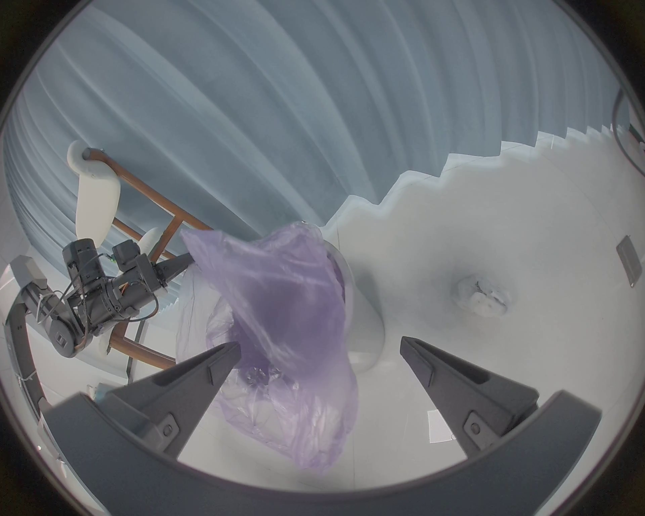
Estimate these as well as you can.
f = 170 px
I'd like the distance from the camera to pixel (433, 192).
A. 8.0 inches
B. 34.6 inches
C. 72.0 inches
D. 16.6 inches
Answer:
D
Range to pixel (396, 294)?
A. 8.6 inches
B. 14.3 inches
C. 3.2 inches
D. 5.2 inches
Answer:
B
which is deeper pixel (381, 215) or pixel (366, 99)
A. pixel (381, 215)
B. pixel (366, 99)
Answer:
A
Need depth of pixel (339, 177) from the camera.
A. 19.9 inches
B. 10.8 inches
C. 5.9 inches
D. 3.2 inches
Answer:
A
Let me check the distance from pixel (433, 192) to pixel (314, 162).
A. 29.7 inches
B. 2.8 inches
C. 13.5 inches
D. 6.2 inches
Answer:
C
